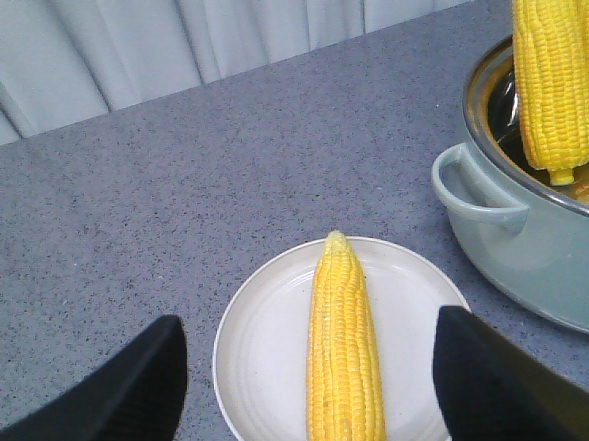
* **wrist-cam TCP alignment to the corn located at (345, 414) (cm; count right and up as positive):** (3, -16)
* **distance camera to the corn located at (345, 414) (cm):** 31
